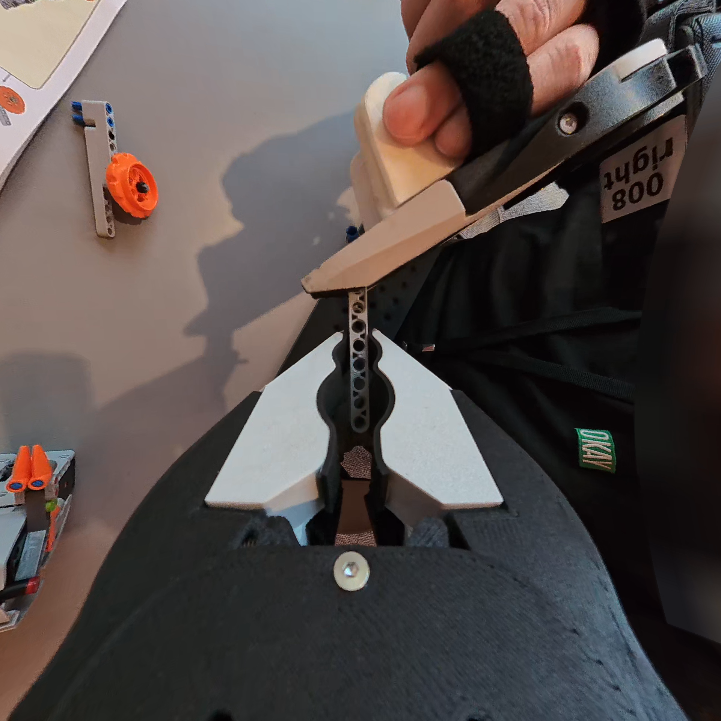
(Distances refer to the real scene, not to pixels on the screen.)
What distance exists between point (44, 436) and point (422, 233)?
31.4 cm

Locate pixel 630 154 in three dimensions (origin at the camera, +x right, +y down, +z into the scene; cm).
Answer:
(12.6, -9.6, 14.1)

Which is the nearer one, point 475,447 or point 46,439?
point 475,447

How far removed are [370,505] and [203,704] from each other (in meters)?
0.514

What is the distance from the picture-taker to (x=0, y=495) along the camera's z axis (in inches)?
7.21

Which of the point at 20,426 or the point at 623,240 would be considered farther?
the point at 20,426

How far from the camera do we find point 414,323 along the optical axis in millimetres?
363

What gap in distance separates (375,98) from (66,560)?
39.5 centimetres

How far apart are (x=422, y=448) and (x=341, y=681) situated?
0.045m

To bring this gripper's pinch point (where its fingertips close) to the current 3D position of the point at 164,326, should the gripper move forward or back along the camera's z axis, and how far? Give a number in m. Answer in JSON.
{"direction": "forward", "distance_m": 0.107}

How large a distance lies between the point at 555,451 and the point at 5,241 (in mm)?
449

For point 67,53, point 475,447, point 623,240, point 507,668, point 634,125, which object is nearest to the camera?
point 507,668

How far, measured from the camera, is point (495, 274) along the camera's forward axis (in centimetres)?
32.2

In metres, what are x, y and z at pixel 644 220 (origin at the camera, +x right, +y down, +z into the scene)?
(0.132, -0.065, 0.140)

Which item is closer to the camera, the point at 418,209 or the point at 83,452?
the point at 418,209

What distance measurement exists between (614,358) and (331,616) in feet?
1.010

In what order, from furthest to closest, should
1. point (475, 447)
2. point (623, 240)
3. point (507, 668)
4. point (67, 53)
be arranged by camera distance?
point (67, 53) → point (623, 240) → point (475, 447) → point (507, 668)

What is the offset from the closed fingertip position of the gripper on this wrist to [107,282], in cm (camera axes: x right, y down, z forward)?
(-19.7, -4.6, 8.4)

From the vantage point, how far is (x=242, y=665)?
0.041m

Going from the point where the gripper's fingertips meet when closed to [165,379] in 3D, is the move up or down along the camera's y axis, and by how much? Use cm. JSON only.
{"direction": "down", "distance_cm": 3.1}

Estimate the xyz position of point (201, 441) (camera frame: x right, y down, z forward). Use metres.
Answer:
(-0.041, 0.021, 0.079)

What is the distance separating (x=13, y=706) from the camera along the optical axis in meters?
0.257

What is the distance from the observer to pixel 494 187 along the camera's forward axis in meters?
0.099

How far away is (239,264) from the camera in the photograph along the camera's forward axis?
0.280 meters

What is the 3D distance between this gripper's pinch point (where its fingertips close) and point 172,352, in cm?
20.1

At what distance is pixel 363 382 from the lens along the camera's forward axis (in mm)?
125

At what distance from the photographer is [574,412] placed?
26.6 centimetres
